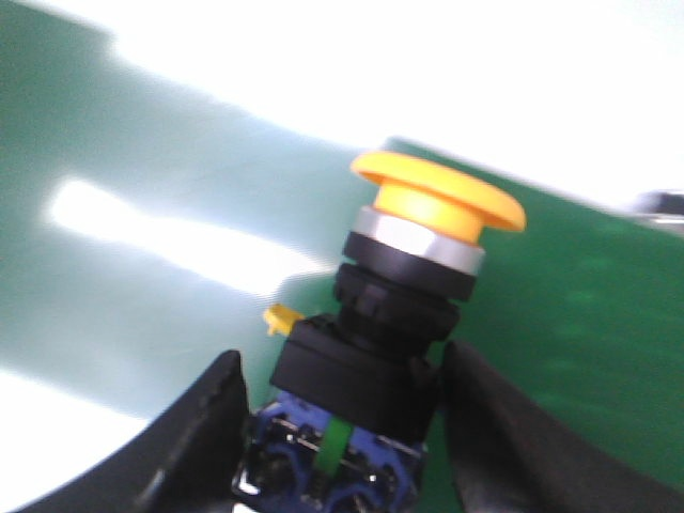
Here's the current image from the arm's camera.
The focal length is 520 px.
Prompt: Find which of the green conveyor belt located at (577, 321) and the button located at (412, 278) lies farther from the camera. Answer in a sentence.
Response: Checking the green conveyor belt located at (577, 321) against the button located at (412, 278), the farther from the camera turns out to be the green conveyor belt.

Prompt: distance camera the point at (169, 182)
Report lengths in cm. Answer in a sentence.
Response: Measured from the camera, the point at (169, 182) is 21.9 centimetres away.

Prompt: Tell me how far into the scene the point at (388, 222) sits, measured from the camera. Report lengths in cm. Tell me briefly.
Response: The depth of the point at (388, 222) is 10.7 centimetres.

Prompt: Could you work out the distance between the point at (128, 319) and the button located at (412, 278)? Report lengths in cm. Answer in a sentence.
Response: The actual distance between the point at (128, 319) and the button located at (412, 278) is close to 15.0 centimetres.

